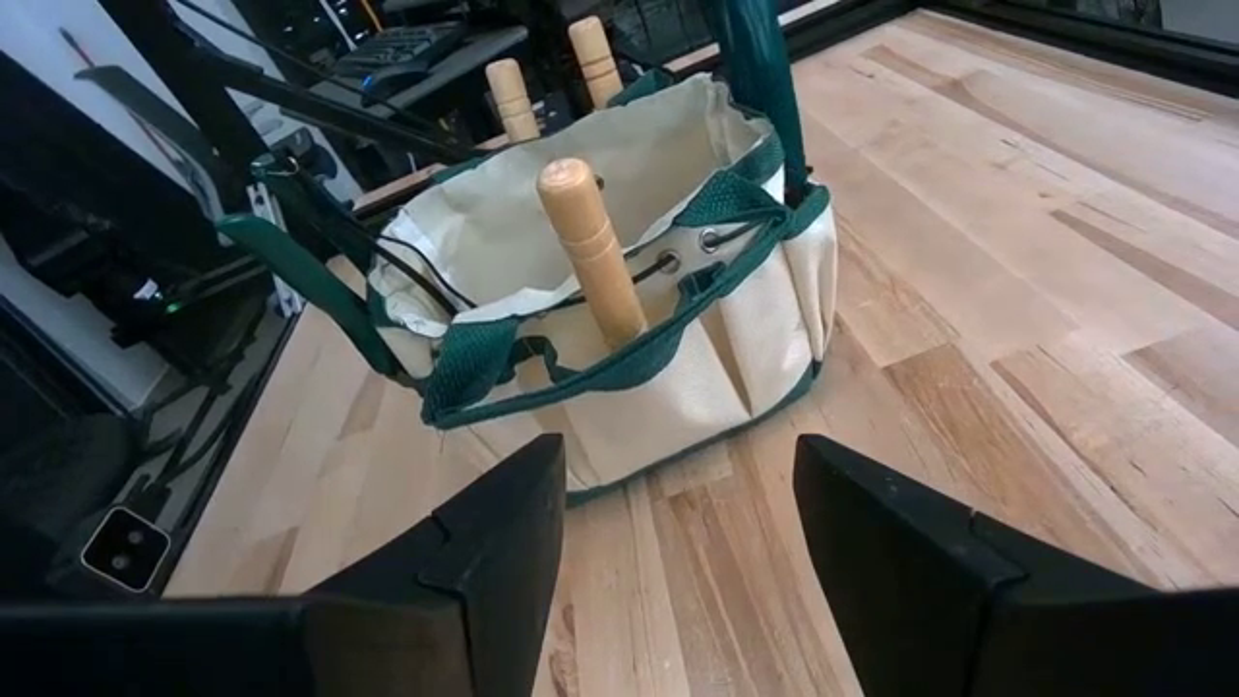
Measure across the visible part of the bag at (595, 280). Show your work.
Actual size ≈ 17.4 cm
Edges: (527, 142), (680, 453)
Size in pixels = sqrt((680 - 527)^2 + (453 - 142)^2) = 347 px
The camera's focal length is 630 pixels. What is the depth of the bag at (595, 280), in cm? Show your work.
Distance = focal length * actual size / size in pixels = 630 * 17.4 / 347 = 31.6 cm
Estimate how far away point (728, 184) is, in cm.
23.0
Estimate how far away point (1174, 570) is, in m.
0.211
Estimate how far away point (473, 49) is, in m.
1.120
